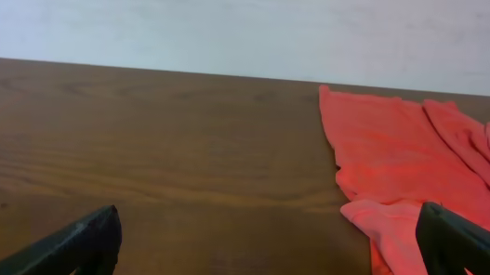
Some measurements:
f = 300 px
To center the gripper on the red cloth @ 418,153, go left or right?
Right.
I need the approach-axis distance from the fingertips to the red cloth @ 418,153. Use millimeters.
286 mm.
